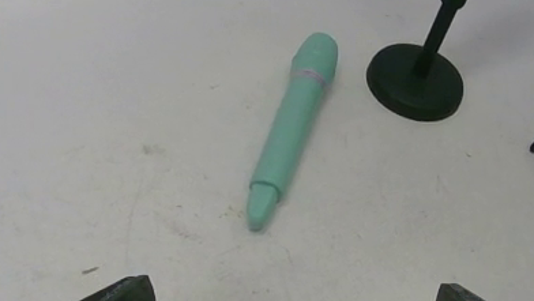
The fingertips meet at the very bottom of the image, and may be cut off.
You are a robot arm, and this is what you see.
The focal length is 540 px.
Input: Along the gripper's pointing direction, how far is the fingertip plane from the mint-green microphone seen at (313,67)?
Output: roughly 374 millimetres
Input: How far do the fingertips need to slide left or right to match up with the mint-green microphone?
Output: 4 millimetres to the right
